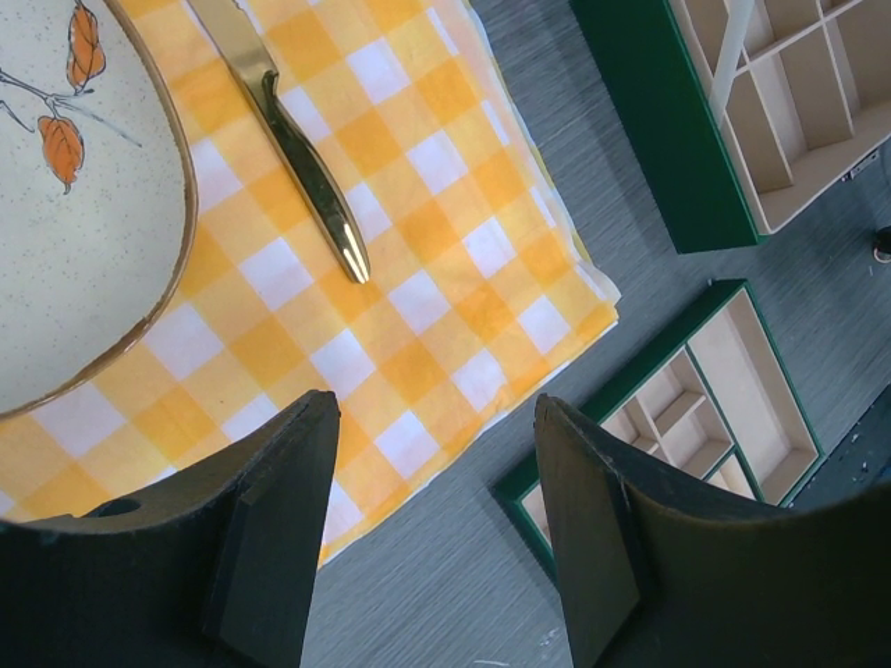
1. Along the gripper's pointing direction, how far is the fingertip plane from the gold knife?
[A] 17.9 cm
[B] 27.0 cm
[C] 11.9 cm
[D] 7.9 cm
A
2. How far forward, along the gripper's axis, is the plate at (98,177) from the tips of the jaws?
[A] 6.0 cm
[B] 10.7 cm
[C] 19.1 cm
B
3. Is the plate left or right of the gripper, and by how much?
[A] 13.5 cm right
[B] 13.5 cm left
B
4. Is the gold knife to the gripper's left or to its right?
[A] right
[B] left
B
